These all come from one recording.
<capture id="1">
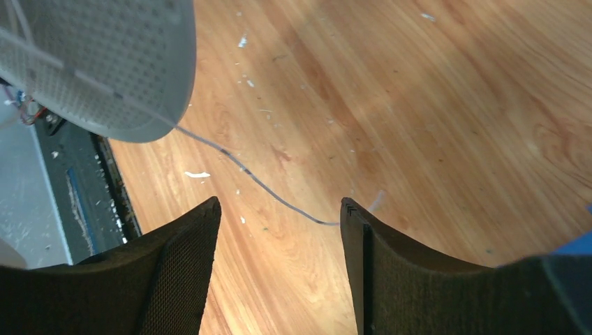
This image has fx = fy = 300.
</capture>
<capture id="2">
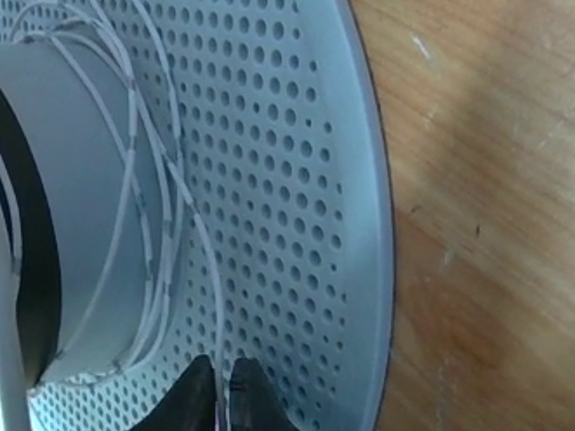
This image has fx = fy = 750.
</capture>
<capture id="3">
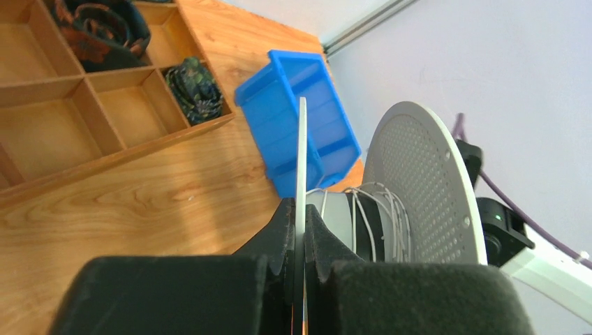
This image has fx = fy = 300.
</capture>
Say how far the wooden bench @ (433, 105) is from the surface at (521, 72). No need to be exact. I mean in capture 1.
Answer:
~5 cm
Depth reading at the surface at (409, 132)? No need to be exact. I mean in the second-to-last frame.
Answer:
~12 cm
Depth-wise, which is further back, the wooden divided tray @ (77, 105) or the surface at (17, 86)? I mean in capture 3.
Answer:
The wooden divided tray @ (77, 105)
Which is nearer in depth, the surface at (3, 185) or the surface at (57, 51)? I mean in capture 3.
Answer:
The surface at (3, 185)
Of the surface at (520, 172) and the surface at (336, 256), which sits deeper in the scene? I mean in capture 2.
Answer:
The surface at (336, 256)
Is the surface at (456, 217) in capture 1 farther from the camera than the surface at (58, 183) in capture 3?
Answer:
No
